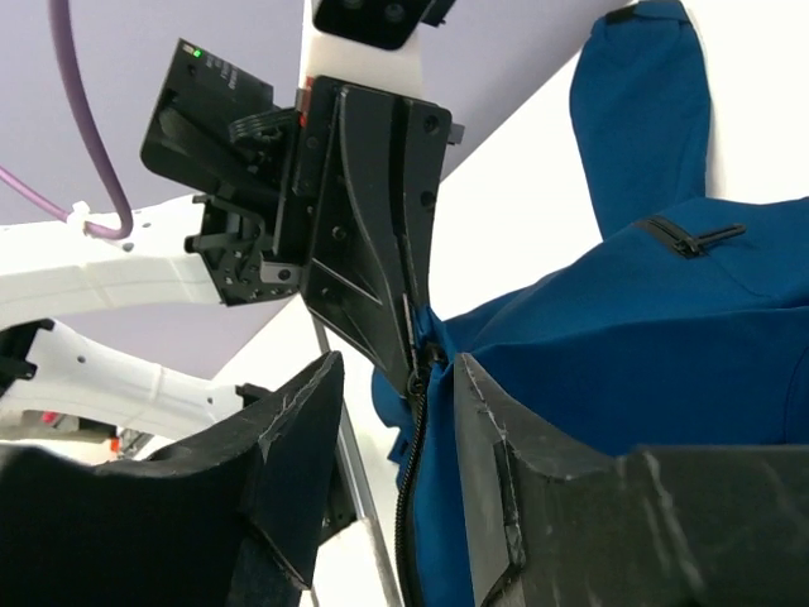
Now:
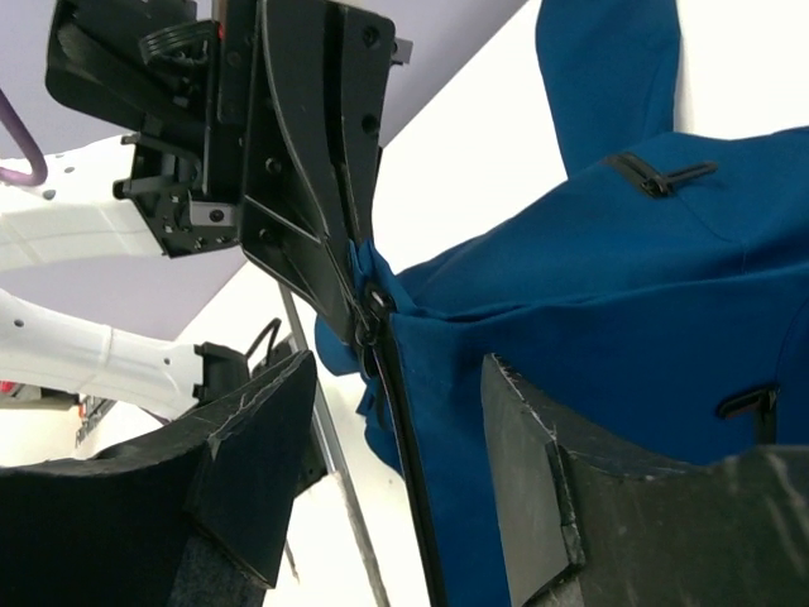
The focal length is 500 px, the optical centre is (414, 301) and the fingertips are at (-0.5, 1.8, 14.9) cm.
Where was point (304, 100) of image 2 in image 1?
[372, 179]
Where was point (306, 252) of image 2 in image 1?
[366, 311]
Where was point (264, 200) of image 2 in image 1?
[330, 263]
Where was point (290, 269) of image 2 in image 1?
[349, 325]
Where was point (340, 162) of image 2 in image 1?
[402, 233]
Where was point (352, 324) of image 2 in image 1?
[403, 377]
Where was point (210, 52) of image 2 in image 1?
[289, 134]
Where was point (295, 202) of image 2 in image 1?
[358, 267]
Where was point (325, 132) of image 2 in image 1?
[389, 206]
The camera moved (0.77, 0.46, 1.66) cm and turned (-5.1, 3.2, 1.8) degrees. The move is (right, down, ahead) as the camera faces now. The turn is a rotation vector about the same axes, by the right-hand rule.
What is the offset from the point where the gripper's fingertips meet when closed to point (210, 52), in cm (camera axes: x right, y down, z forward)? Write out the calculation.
Match in image 1: (289, 134)
Lens distortion: small
Corrected for the turn = (289, 134) rotated by (5.1, -3.2, -1.8) degrees = (248, 84)
Disparity in x = 248 - 210 = 38 px
Pixels from centre = 248 - 414 = -166 px
Depth = (focal length * move right - pixels from centre * move ahead) / disparity = (500 * 0.77 - (-166) * 1.66) / 38 = (385 - (-275.56)) / 38 = 660.56 / 38 = 17.4 cm
Right of the camera ≈ -7.2 cm
Down from the camera ≈ -8.8 cm
From the fingertips = (right, down, depth) - fingertips = (-7.2, -8.8, 17.4) - (-0.5, 1.8, 14.9) = (-6.7, -10.6, 2.5) cm
Is that point where the fingertips would close? no
